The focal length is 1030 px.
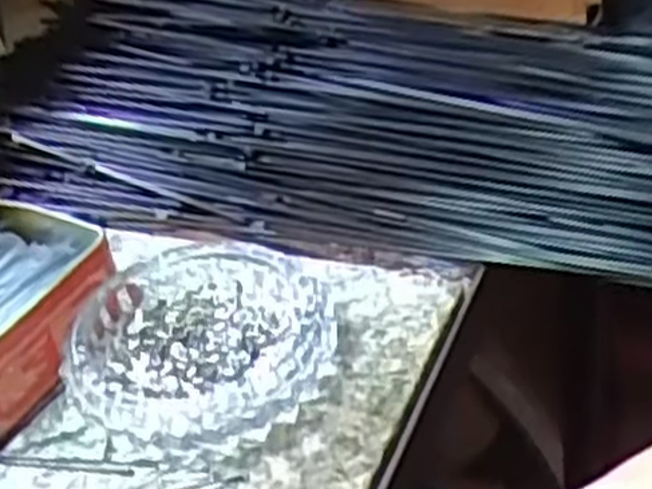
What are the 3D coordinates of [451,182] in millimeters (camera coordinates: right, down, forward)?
(74, -36, 605)

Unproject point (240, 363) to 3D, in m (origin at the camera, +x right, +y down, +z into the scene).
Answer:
(-0.040, 0.056, 0.485)

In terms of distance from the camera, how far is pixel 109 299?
1.705 feet

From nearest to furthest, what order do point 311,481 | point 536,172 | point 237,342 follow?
point 311,481 < point 237,342 < point 536,172

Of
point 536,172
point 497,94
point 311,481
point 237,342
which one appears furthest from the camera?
point 497,94

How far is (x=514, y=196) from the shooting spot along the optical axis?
0.58 m

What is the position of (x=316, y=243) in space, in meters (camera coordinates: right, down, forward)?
(-0.005, -0.001, 0.588)

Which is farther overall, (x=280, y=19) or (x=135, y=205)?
(x=280, y=19)

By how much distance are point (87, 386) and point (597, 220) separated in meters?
0.28

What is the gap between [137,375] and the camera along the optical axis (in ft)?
1.60

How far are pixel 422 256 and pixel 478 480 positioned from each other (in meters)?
0.72

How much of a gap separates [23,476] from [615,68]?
43.7 centimetres

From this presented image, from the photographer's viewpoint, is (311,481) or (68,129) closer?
(311,481)

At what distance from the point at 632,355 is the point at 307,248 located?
0.81 m

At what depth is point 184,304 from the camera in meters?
0.53

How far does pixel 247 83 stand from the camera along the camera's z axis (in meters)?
0.72

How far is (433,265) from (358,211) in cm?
6.0

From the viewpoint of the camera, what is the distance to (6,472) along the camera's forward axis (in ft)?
1.55

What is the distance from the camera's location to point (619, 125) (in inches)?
23.81

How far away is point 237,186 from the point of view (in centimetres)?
63.8

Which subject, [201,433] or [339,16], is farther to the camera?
[339,16]

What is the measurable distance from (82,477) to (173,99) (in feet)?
1.10

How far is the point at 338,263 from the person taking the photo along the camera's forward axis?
1.807ft
